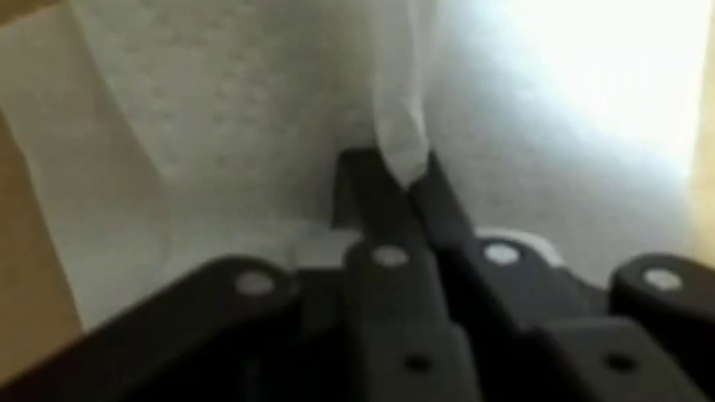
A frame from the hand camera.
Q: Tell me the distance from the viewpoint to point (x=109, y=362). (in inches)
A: Around 4.1in.
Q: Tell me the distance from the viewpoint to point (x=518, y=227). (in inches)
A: Around 7.0in.
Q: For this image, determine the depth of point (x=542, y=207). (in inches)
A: Around 7.0in.
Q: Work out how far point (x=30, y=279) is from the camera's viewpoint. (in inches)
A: Around 6.7in.
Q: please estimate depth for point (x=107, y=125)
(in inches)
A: Around 6.6in.
